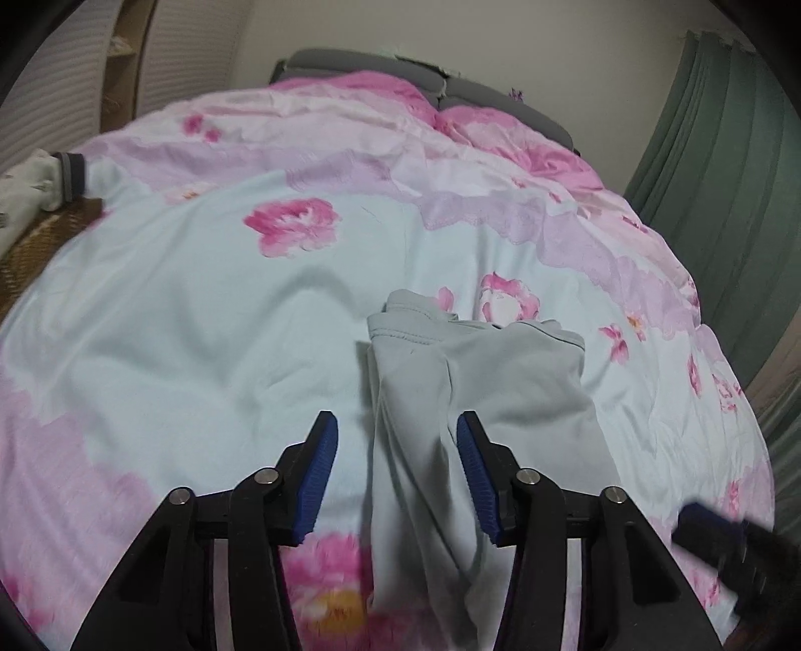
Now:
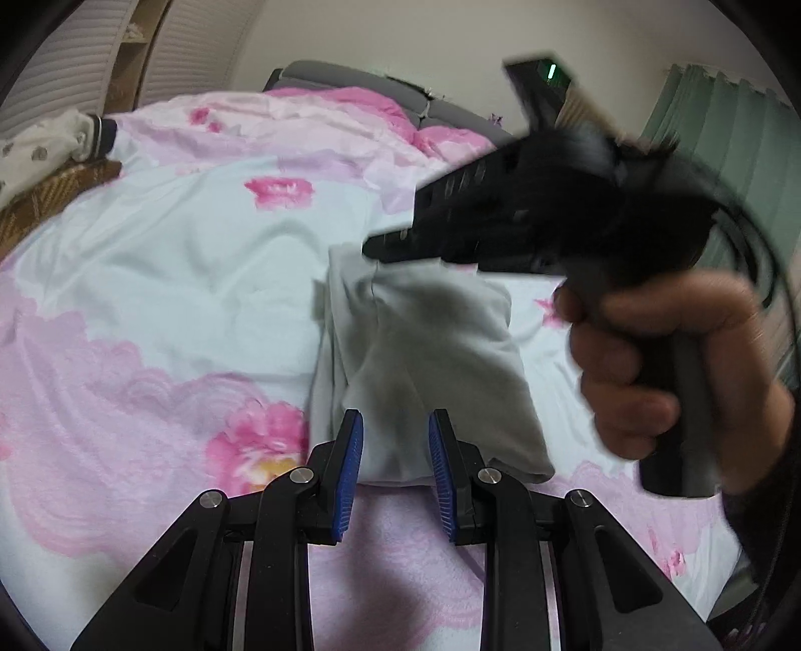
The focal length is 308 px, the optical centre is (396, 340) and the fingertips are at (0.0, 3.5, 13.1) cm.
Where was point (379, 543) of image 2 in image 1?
out of view
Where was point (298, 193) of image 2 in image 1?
[315, 222]
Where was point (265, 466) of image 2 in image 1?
[321, 601]
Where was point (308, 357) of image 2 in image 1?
[356, 470]
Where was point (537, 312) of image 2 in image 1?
[604, 345]
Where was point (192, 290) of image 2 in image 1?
[197, 386]
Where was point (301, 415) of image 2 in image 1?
[356, 543]
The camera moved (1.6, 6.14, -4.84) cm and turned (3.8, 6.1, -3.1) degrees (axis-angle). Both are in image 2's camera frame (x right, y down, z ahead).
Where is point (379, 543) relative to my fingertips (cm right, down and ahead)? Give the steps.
Same point in image 1: out of view, so can't triangulate
Depth ≈ 12.4 cm
Right of the camera ≈ -0.8 cm
Down from the camera ≈ 9.7 cm
Offset = (right, down, depth) - fingertips = (-0.8, 9.7, 12.4) - (0.0, 3.5, 13.1) = (-0.8, 6.2, -0.7) cm
Would the fingertips close on that exact spot? no
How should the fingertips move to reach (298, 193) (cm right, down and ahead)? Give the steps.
Same point in image 1: (315, 222)
Lens distortion: too large to triangulate
Depth ≈ 25.3 cm
Right of the camera ≈ -9.2 cm
Down from the camera ≈ -13.6 cm
Offset = (right, down, depth) - fingertips = (-9.2, -13.6, 25.3) - (0.0, 3.5, 13.1) = (-9.2, -17.1, 12.2) cm
Would the fingertips close on that exact spot? no
